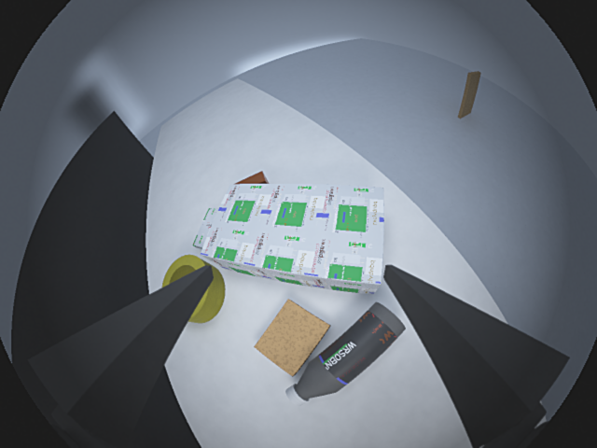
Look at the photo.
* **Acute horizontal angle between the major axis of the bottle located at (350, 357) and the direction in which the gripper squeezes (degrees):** 40°
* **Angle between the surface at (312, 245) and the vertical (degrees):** 90°
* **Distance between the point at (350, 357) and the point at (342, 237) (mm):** 139 mm
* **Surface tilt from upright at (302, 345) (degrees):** 90°
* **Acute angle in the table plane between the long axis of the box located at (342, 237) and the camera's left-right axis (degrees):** 13°
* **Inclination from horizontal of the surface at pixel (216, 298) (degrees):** 90°
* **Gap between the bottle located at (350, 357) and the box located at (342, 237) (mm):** 14 mm
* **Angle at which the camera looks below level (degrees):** 58°
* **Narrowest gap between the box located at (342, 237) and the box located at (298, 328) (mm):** 25 mm
